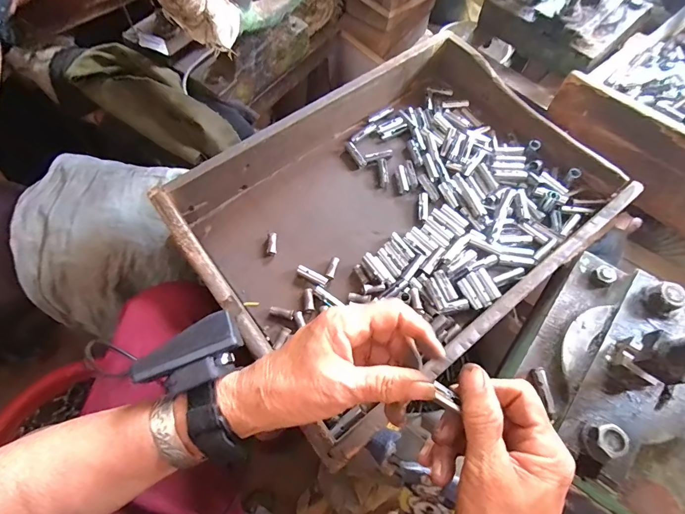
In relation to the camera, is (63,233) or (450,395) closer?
(450,395)

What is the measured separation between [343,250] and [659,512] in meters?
0.369

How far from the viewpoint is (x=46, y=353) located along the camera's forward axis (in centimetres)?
75.1

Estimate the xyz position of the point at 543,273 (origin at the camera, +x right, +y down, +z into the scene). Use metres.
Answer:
(0.208, 0.017, 0.387)

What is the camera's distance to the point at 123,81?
22.30 inches

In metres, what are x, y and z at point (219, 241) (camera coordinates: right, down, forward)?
(-0.148, -0.019, 0.447)

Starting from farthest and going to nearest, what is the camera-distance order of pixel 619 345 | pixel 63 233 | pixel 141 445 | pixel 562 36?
pixel 562 36 > pixel 63 233 > pixel 619 345 > pixel 141 445

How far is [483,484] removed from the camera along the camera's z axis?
0.212 meters

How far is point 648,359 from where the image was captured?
0.985 ft

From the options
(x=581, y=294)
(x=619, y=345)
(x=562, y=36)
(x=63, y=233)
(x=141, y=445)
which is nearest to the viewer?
(x=141, y=445)

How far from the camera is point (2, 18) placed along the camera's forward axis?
0.496 m

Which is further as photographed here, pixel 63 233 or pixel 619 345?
pixel 63 233

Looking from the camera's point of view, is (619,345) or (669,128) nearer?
(619,345)

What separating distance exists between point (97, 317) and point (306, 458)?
460 millimetres

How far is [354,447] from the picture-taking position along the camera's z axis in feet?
0.957

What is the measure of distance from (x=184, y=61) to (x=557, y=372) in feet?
2.173

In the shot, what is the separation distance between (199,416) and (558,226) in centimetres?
42.7

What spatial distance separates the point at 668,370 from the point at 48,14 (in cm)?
95.9

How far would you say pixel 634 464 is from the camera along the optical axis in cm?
32.0

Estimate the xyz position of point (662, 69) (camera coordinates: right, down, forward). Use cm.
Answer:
(50.3, -29.4, 58.7)

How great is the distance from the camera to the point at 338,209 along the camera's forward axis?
46.9 cm

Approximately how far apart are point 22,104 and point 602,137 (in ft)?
3.348

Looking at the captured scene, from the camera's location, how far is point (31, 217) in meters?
0.434
